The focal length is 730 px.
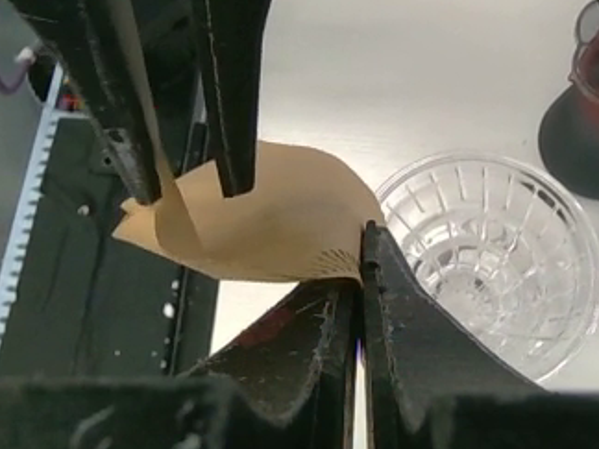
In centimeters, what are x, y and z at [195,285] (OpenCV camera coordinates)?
(-7.3, 4.2, 53.4)

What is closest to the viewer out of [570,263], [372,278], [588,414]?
[588,414]

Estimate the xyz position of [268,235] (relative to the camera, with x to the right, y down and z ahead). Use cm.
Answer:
(-0.5, 0.2, 13.9)

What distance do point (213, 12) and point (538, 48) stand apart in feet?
1.679

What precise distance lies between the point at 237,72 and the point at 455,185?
0.226 meters

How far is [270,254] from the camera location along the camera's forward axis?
13.7cm

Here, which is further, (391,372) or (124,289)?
(124,289)

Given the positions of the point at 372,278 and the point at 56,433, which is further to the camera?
the point at 372,278

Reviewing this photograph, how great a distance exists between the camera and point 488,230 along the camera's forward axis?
1.109 feet

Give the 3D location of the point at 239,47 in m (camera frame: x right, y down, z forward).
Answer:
(-0.009, -0.027, 0.110)

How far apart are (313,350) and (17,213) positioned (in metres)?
0.518

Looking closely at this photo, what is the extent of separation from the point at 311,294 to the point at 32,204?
497 millimetres

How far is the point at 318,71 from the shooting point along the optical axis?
22.69 inches

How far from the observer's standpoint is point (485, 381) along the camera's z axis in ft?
0.244

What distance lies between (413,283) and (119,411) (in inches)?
3.16

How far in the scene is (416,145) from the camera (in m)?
0.545

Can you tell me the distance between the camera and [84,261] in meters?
0.542

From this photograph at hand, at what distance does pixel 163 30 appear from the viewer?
1.606ft

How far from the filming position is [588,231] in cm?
29.7

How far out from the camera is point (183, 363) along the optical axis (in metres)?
0.517

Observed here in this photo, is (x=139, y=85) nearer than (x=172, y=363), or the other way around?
(x=139, y=85)

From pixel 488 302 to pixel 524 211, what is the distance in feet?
0.192

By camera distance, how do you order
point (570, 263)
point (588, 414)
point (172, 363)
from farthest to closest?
1. point (172, 363)
2. point (570, 263)
3. point (588, 414)
